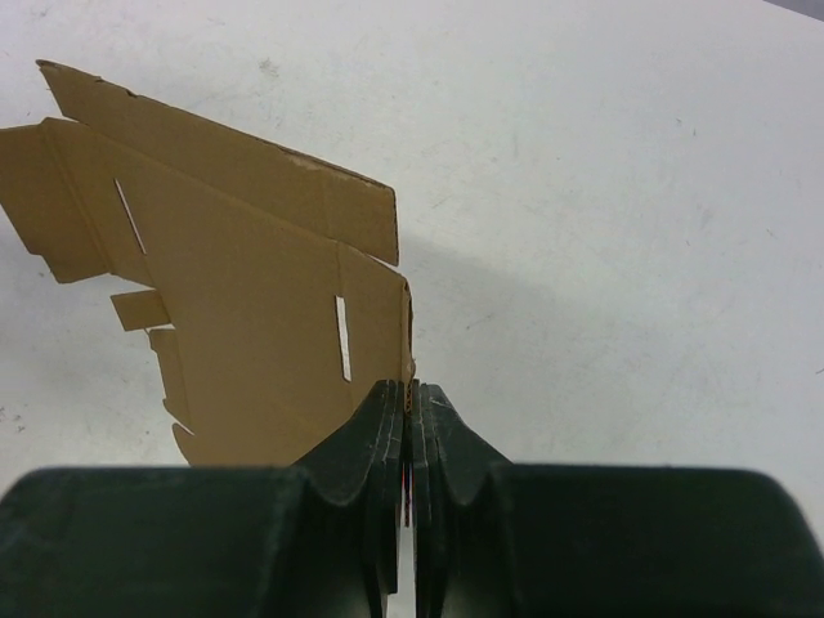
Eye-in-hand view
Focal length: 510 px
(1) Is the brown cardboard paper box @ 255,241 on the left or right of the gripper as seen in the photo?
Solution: left
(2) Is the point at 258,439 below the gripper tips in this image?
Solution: yes
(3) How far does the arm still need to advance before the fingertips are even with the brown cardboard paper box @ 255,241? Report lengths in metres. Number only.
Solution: 0.044
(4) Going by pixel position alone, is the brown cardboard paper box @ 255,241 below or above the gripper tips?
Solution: above
